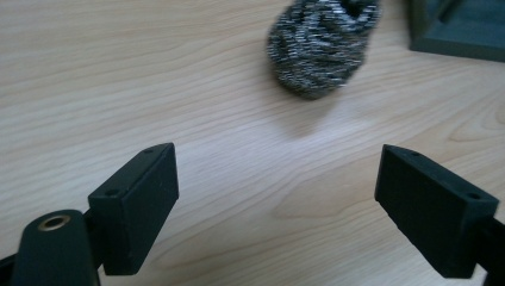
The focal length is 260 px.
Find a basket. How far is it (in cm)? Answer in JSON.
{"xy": [459, 29], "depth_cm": 19.9}
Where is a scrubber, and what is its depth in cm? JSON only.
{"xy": [322, 44], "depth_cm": 13.4}
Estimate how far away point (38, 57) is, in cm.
16.2
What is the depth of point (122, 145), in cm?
14.1
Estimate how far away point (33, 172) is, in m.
0.129
